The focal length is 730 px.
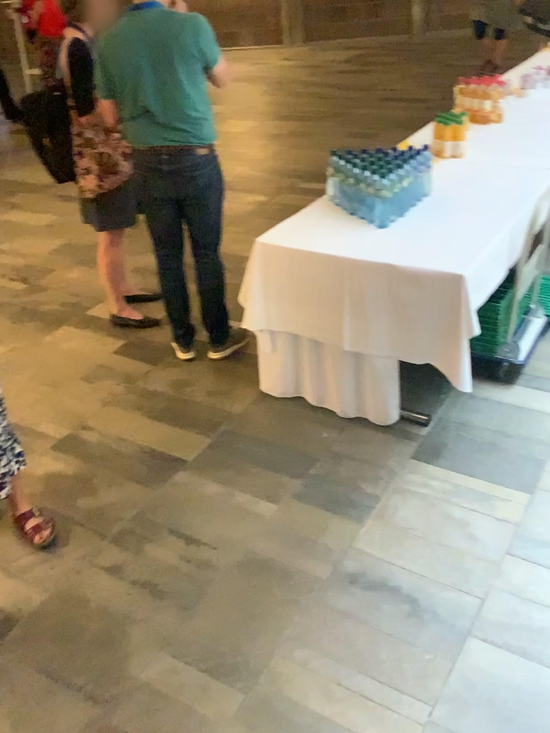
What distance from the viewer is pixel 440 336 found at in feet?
8.66

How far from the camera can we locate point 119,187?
10.8ft

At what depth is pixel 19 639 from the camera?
7.34ft

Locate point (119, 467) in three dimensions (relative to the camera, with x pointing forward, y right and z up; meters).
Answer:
(2.92, -0.62, -0.40)

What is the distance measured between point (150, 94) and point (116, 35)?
0.25 m

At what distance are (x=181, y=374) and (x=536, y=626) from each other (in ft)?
6.32

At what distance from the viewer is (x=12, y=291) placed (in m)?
4.41

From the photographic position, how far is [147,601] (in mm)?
2323

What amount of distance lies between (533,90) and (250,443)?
304 cm

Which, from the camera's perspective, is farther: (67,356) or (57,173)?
(67,356)

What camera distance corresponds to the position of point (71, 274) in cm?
456

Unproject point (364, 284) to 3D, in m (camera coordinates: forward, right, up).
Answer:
(2.67, 0.33, 0.30)

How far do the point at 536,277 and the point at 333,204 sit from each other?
4.73 ft

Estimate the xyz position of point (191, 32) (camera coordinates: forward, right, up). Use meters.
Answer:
(2.94, -0.34, 1.35)

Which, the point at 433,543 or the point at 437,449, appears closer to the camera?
the point at 433,543

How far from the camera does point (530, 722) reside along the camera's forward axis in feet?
6.21

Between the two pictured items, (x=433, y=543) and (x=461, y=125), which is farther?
(x=461, y=125)

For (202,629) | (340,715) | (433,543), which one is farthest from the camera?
(433,543)

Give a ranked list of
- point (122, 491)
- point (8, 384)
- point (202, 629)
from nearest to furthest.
point (202, 629) < point (122, 491) < point (8, 384)

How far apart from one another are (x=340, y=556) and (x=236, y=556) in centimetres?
34

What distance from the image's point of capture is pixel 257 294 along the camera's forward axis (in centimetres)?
292

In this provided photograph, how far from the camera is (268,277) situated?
2.87 metres

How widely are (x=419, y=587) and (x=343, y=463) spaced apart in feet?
2.11
